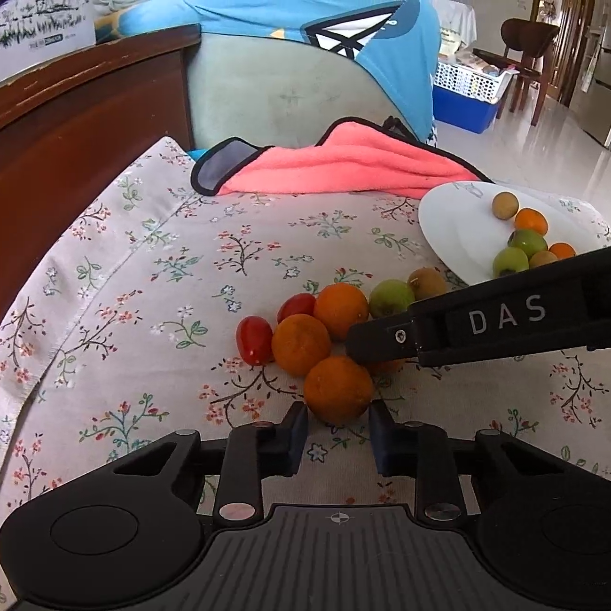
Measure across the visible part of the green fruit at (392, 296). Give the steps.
Real size ≈ 2.7 cm
Opposite edges: (368, 302), (413, 292)
Apparent size = √((413 - 368)² + (302 - 292)²) = 46 px
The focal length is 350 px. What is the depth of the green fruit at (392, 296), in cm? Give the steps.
Depth = focal length · real size / apparent size = 350 · 2.7 / 46 = 20.5 cm
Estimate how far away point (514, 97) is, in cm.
204.6
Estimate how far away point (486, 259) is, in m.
0.261
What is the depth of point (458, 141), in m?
1.367
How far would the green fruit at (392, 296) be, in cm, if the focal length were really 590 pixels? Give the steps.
Depth = focal length · real size / apparent size = 590 · 2.7 / 46 = 34.6 cm
